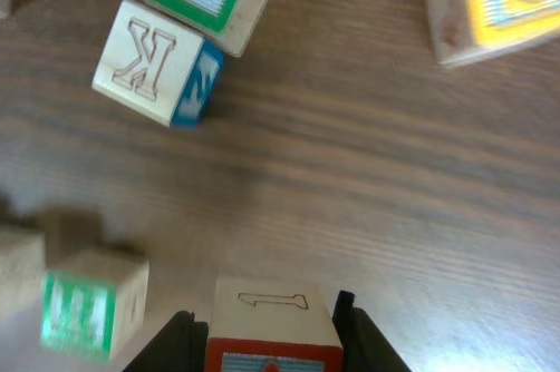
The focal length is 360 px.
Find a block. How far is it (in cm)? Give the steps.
Pixel: (158, 67)
Endpoints: (106, 42), (209, 92)
Size in the image = √((209 - 106)² + (92 - 42)²) = 114 px
Real size ≈ 3.9 cm
Depth = focal length × real size / size in the image = 360 × 3.9 / 114 = 12.3 cm
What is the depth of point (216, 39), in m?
0.115
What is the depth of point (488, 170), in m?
0.133
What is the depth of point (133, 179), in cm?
15.5
